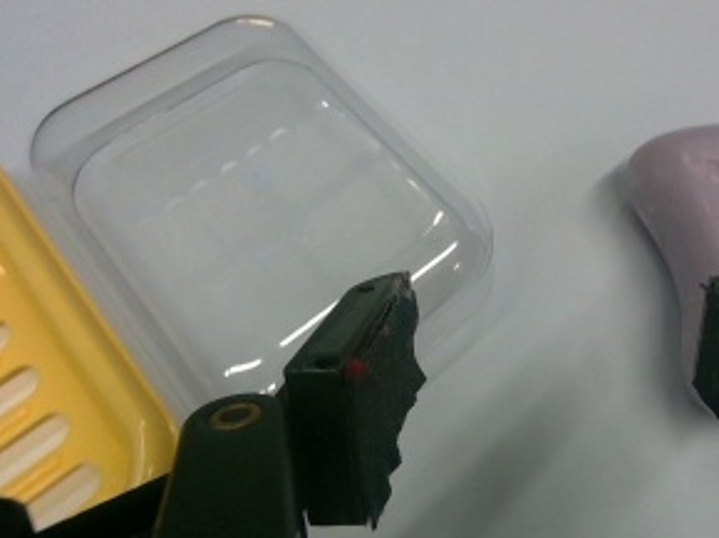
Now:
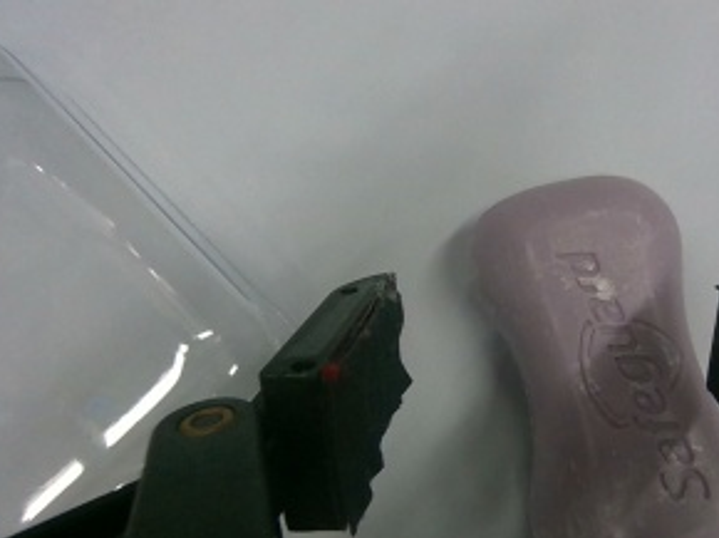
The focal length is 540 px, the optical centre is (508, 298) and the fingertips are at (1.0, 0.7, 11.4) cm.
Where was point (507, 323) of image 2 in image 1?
[663, 215]
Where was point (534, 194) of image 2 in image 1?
[682, 131]
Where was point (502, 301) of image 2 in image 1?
[660, 197]
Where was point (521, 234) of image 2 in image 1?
[677, 147]
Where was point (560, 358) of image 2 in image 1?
[711, 228]
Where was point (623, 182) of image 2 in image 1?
out of view
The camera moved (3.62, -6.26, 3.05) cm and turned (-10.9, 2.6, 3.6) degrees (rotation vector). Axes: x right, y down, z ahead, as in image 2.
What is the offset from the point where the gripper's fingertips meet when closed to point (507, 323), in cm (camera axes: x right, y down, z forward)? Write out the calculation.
In image 1: (663, 215)
Lens distortion: small
Corrected for the turn = (663, 215) rotated by (10.9, -2.6, -3.6) degrees = (635, 98)
Shift in y = 98 - 323 = -225 px
Pixels from centre = 98 - 298 = -200 px
Depth = (focal length × move down - pixels from centre × move ahead) / shift = (540 × (-6.26) - (-200) × 3.05) / (-225) = (-3380.4 - (-610)) / (-225) = -2770.4 / (-225) = 12.3 cm
Right of the camera = (x - centre x) × depth / focal length = (507 - 508) × 12.3 / 540 = 0.0 cm
Down from the camera = (y - centre y) × depth / focal length = (323 - 298) × 12.3 / 540 = 0.6 cm
From the fingertips = (right, down, depth) - fingertips = (0.0, 0.6, 12.3) - (1.0, 0.7, 11.4) = (-1.0, -0.1, 0.9) cm
If I closed now, would that point be between the fingertips? maybe
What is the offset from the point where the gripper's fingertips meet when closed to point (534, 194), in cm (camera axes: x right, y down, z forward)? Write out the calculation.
In image 1: (682, 131)
Lens distortion: small
Corrected for the turn = (682, 131) rotated by (10.9, -2.6, -3.6) degrees = (654, 2)
Shift in y = 2 - 194 = -192 px
Pixels from centre = 2 - 298 = -296 px
Depth = (focal length × move down - pixels from centre × move ahead) / shift = (540 × (-6.26) - (-296) × 3.05) / (-192) = (-3380.4 - (-902.8)) / (-192) = -2477.6 / (-192) = 12.9 cm
Right of the camera = (x - centre x) × depth / focal length = (534 - 508) × 12.9 / 540 = 0.6 cm
Down from the camera = (y - centre y) × depth / focal length = (194 - 298) × 12.9 / 540 = -2.5 cm
From the fingertips = (right, down, depth) - fingertips = (0.6, -2.5, 12.9) - (1.0, 0.7, 11.4) = (-0.4, -3.2, 1.5) cm
If I closed now, would that point be between the fingertips? no
